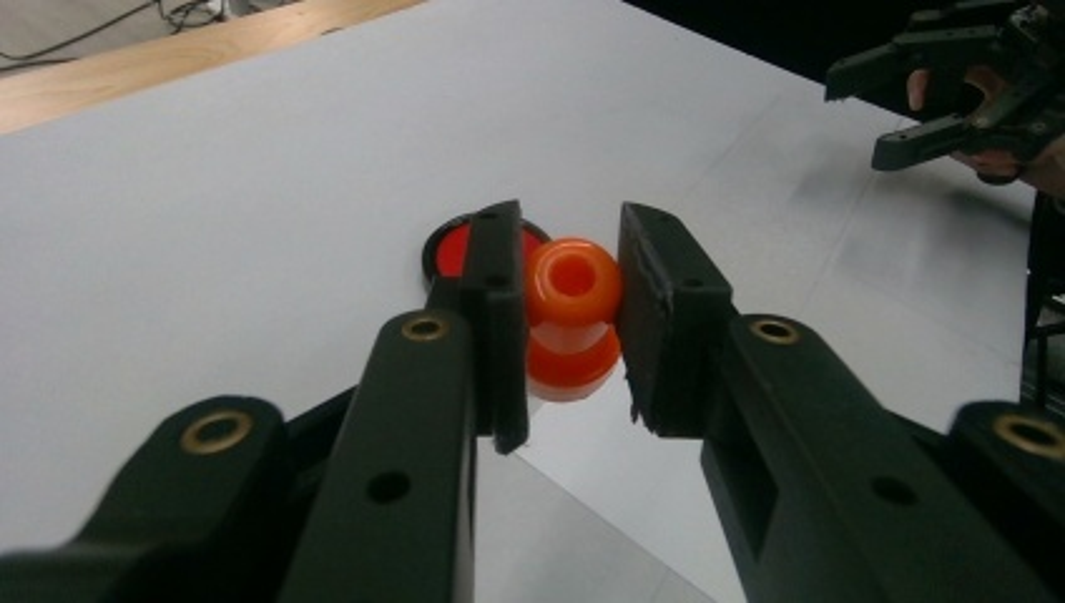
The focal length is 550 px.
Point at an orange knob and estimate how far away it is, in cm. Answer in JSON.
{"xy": [571, 270], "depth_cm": 10.6}
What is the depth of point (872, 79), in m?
0.334
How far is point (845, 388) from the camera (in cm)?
6.5
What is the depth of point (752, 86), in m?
0.465
